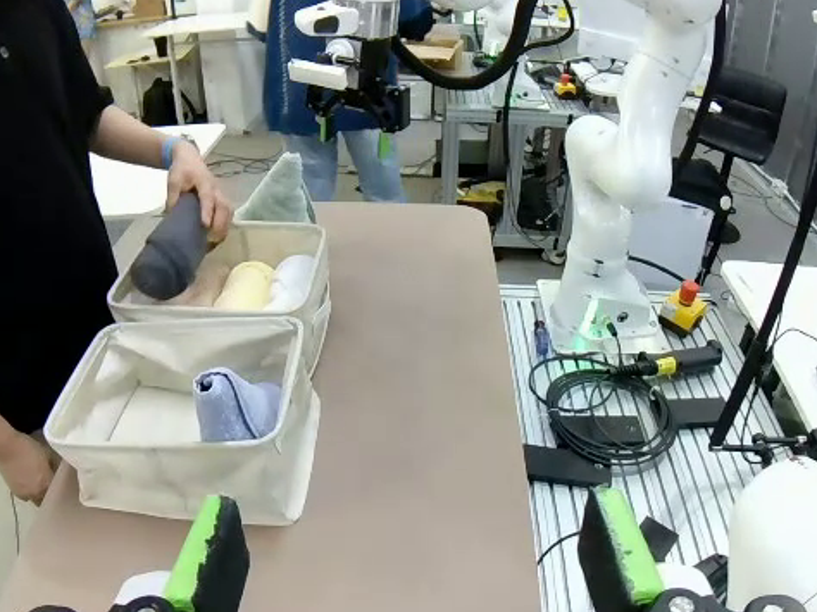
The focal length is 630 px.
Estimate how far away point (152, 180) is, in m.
1.422
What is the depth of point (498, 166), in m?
3.095
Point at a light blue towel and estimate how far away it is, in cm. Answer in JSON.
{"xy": [236, 409], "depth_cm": 59.6}
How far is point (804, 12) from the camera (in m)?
2.862
